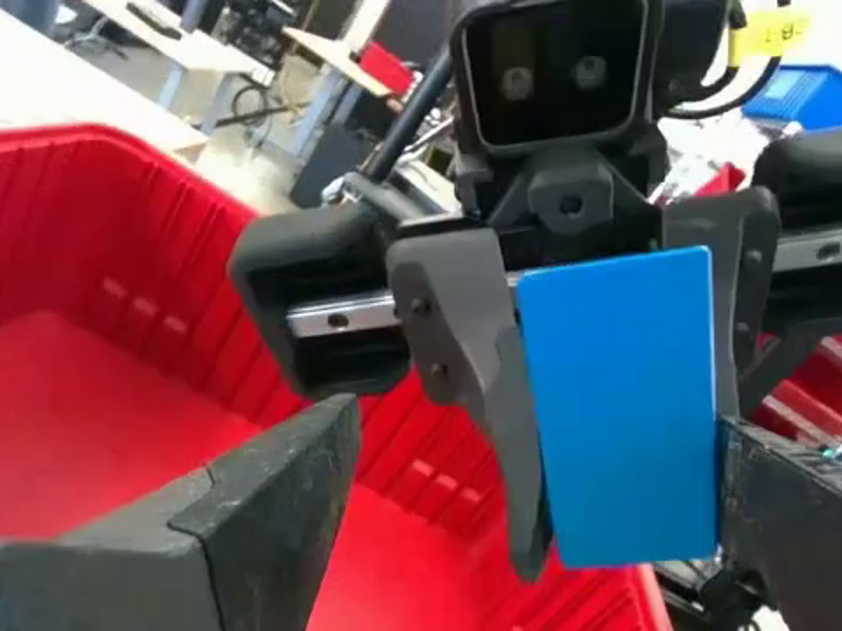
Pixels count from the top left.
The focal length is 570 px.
Distance from the fingertips to the blue block seen at (618, 312): 3cm.
